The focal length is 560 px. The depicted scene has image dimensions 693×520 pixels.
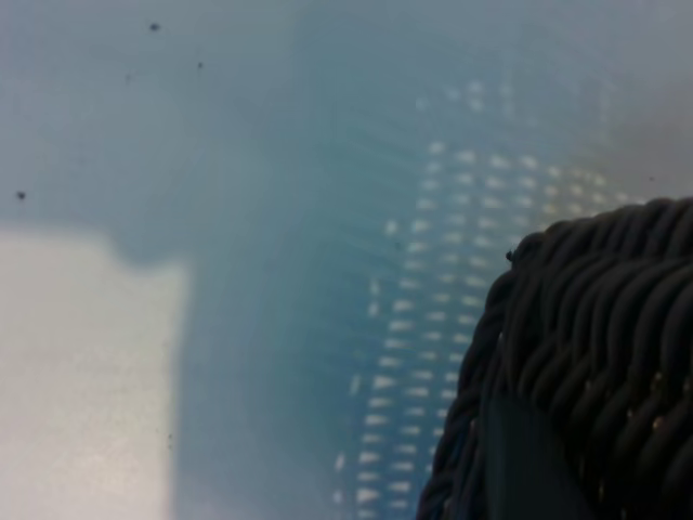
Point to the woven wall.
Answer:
(606, 326)

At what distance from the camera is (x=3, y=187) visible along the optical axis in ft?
0.396

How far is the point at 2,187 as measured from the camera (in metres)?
0.121
